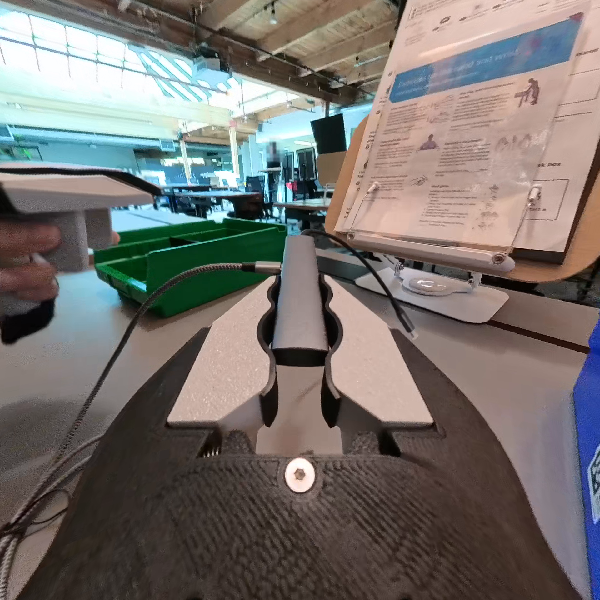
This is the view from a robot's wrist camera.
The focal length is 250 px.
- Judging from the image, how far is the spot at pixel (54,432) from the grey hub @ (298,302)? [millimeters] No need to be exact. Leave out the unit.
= 245
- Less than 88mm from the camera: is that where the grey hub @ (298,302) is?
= No.
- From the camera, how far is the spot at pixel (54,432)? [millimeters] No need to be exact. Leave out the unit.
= 204
